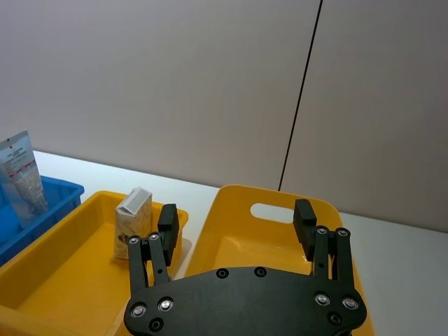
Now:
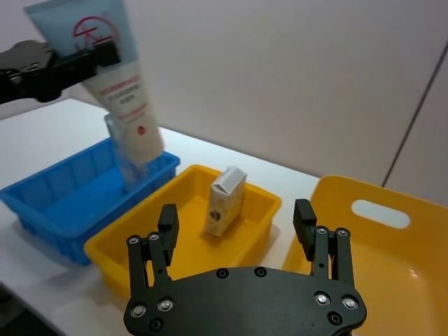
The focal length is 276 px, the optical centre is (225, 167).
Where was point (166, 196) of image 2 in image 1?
[71, 226]
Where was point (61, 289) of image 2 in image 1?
out of view
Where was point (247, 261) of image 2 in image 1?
hidden
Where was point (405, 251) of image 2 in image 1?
[295, 241]
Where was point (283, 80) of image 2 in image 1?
[180, 104]
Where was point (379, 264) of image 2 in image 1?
[277, 256]
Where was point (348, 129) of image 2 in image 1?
[242, 143]
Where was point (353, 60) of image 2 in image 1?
[236, 85]
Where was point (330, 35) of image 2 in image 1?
[215, 64]
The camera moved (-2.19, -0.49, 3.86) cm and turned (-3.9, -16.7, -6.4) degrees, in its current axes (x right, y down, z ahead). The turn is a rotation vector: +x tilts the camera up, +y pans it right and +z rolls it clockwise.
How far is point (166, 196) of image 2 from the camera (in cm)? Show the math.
In image 1: (71, 226)
Lens distortion: small
Without the rotation = (71, 226) rotated by (3.9, 16.7, 6.4) degrees = (161, 190)
Shift in y = 190 - 196 = -6 px, too small to triangulate
Depth by eye ~ 45.6 cm
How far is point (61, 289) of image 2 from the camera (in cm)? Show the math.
In image 1: out of view, so can't triangulate
Depth by eye ~ 37.0 cm
